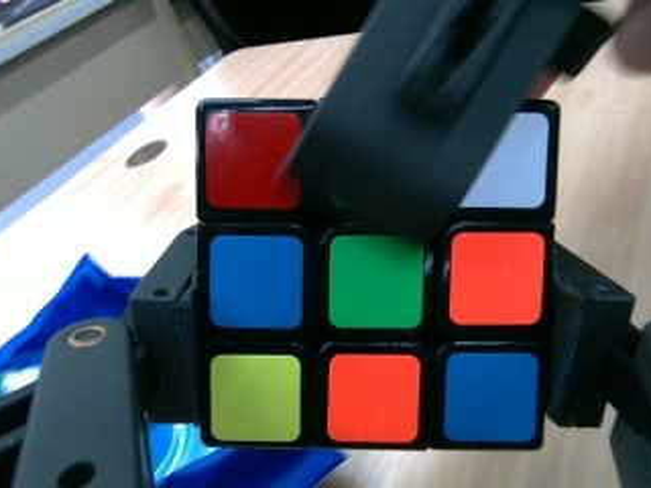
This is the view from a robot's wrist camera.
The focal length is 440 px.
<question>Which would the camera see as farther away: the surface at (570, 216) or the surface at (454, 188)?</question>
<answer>The surface at (570, 216).</answer>
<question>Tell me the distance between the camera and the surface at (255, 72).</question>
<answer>0.538m.</answer>
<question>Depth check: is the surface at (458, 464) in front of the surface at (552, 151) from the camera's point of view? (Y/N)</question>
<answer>N.</answer>
